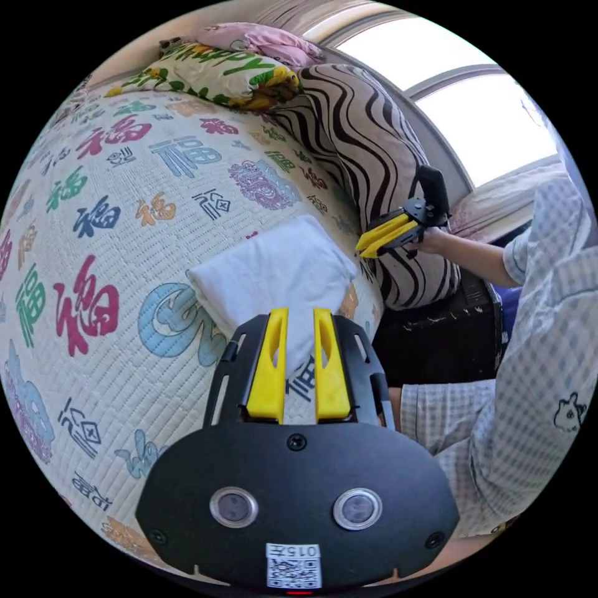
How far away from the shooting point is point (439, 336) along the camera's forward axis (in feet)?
1.729

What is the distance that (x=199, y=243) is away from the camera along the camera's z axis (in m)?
0.242

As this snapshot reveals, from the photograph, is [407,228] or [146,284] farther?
[407,228]

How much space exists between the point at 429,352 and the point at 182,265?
0.796m

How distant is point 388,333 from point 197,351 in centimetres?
66.8

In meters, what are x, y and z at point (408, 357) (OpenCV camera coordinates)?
(0.436, 0.211, 0.611)

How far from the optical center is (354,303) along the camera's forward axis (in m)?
0.454

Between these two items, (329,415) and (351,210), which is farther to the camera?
(351,210)

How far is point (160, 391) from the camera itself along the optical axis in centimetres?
16.1

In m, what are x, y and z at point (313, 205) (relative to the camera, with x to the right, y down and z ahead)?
(0.039, -0.313, 0.496)

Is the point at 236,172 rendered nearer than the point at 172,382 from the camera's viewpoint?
No

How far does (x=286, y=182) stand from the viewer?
45.2 cm

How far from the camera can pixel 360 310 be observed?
0.467 m

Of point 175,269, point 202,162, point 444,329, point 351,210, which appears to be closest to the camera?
point 175,269

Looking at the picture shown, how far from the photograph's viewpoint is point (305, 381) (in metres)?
0.299

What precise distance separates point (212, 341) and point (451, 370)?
0.788 metres

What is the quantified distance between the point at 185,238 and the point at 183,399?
236mm

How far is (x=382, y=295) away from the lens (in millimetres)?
594

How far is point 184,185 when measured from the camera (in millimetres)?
240

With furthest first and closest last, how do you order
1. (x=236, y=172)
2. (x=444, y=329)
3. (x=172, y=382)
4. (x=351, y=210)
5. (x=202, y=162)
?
(x=351, y=210) > (x=444, y=329) > (x=236, y=172) > (x=202, y=162) > (x=172, y=382)

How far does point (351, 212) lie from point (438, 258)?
399mm

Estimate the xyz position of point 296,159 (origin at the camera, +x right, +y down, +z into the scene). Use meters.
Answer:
(-0.020, -0.582, 0.554)

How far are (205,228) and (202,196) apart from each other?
0.261 ft
